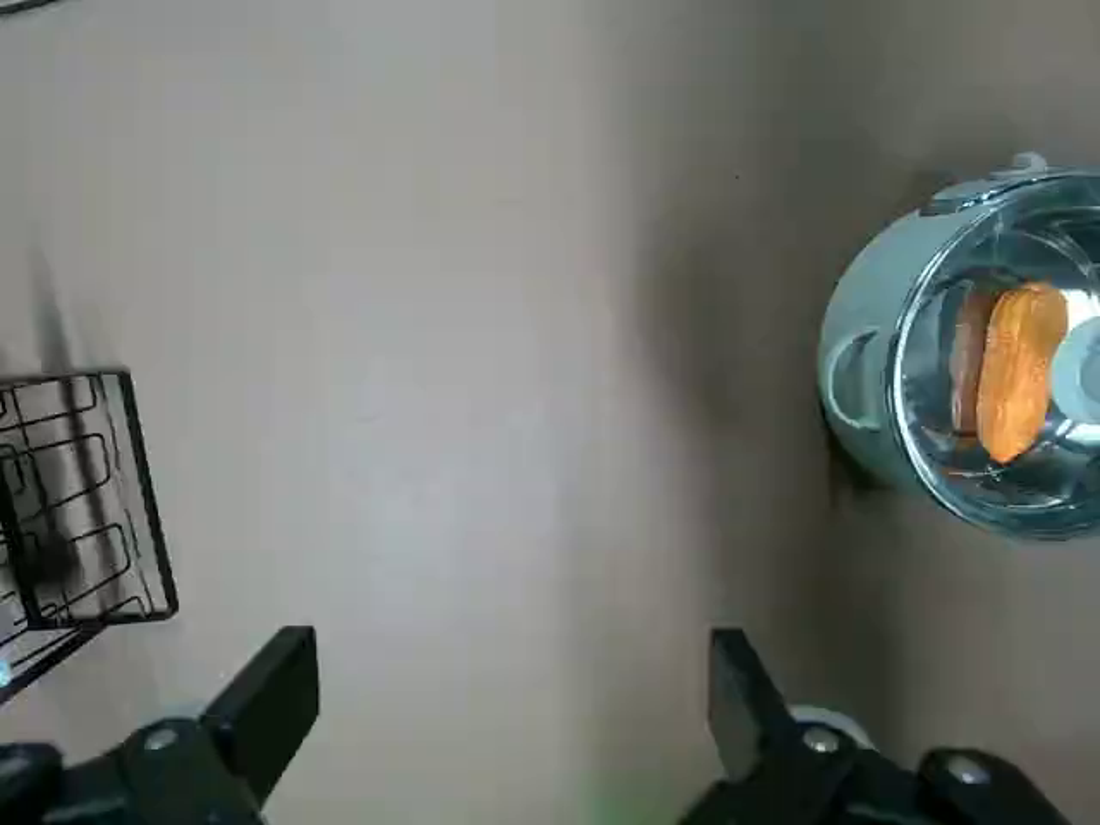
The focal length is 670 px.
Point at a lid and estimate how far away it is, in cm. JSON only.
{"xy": [994, 365], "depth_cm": 50.7}
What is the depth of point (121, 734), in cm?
63.7
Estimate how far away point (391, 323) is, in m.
0.565
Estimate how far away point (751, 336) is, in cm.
56.8
